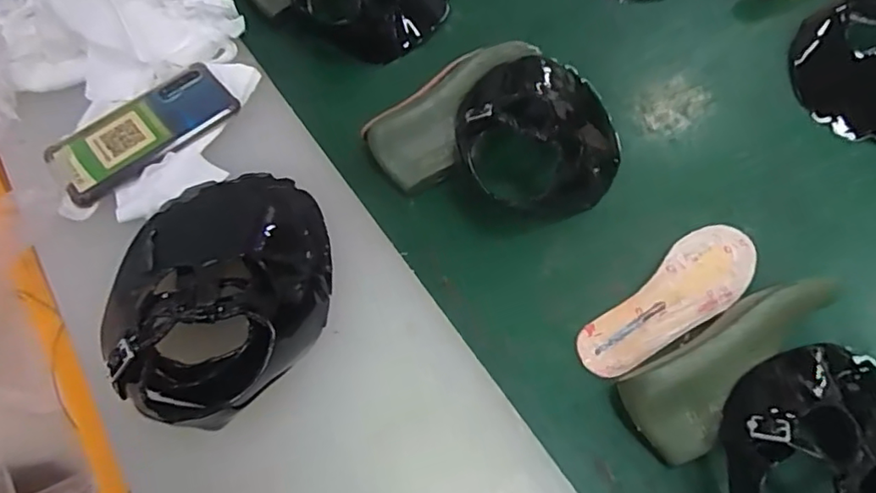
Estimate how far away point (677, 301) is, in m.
0.487
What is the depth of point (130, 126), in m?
0.521
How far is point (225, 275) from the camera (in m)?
0.390
